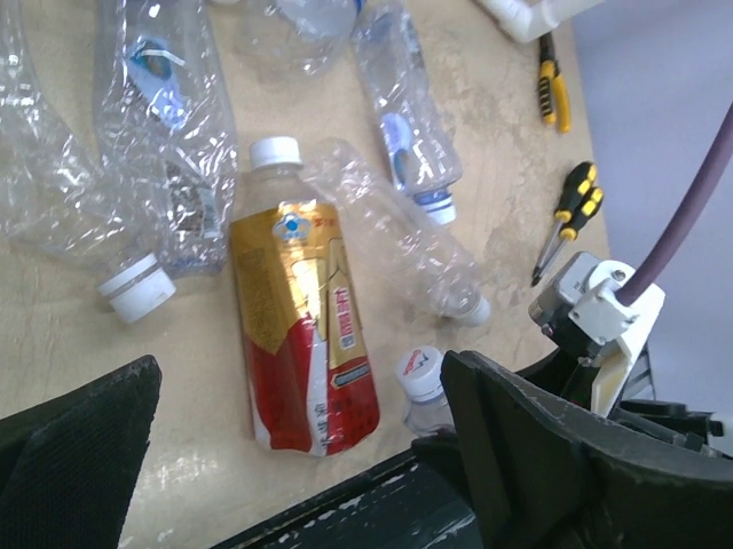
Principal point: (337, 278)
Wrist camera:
[request] Estimate the bottle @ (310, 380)'s position minus the fingertip point, component-wise along the camera axes x forward, y left, z up, in inches.
[reply] (4.6, 0.2, -1.2)
